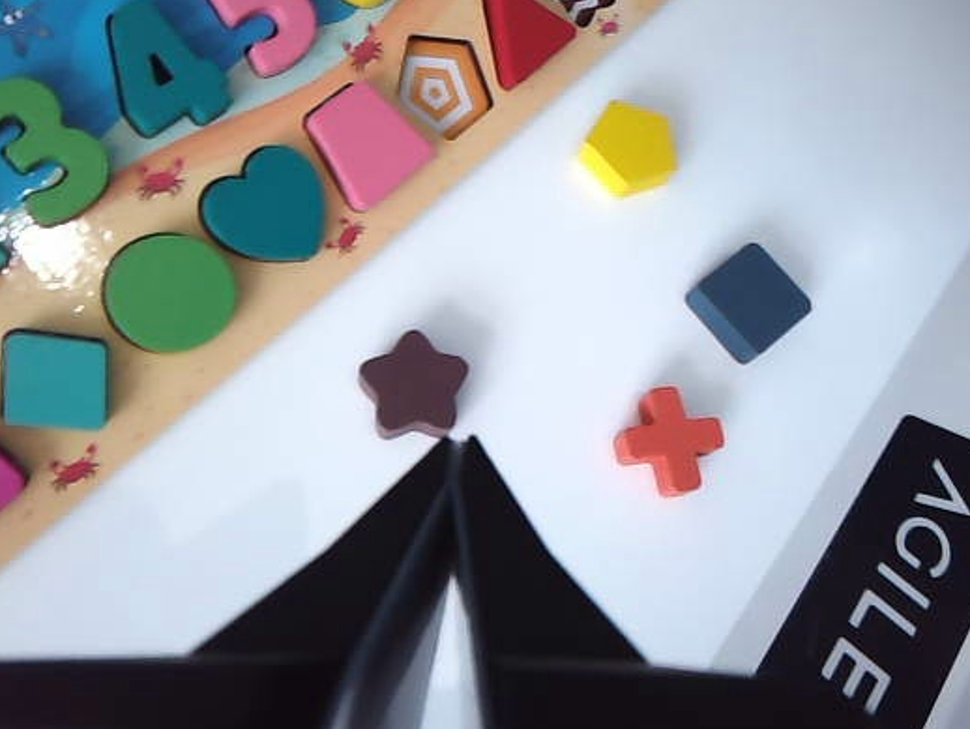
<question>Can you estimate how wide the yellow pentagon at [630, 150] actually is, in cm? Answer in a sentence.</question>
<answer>Width-wise, the yellow pentagon at [630, 150] comes in at 3.4 cm.</answer>
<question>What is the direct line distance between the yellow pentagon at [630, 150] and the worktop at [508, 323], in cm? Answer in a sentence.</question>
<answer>The Euclidean distance from the yellow pentagon at [630, 150] to the worktop at [508, 323] measures 7.8 cm.</answer>
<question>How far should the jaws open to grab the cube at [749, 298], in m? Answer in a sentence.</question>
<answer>A gripper closing on the cube at [749, 298] needs an opening of about 0.034 m.</answer>
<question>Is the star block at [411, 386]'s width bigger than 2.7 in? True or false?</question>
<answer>false</answer>
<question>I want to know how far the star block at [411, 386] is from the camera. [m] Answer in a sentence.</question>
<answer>The star block at [411, 386] sits 0.268 m from the camera.</answer>
